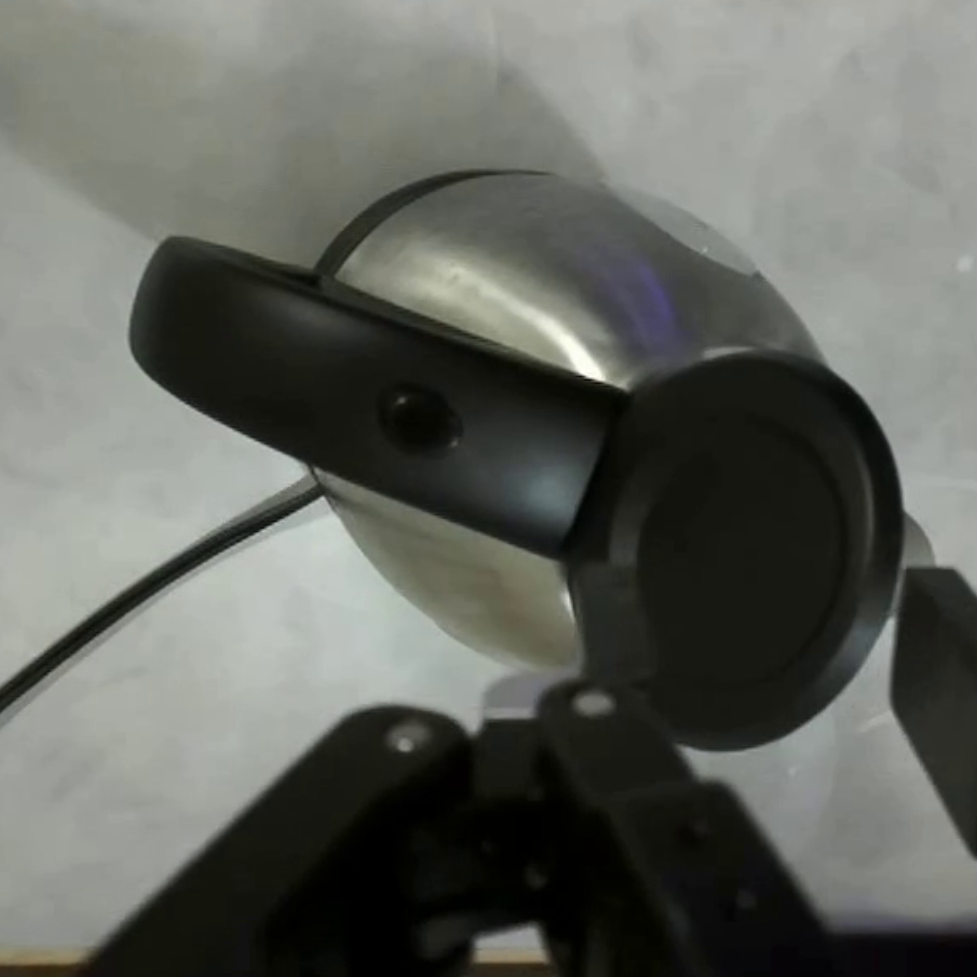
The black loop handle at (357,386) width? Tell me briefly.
Just about 3.9 centimeters.
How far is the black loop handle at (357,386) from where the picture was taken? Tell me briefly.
Estimated at 26.7 centimeters.
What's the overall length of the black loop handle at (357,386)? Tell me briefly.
Around 11.4 centimeters long.
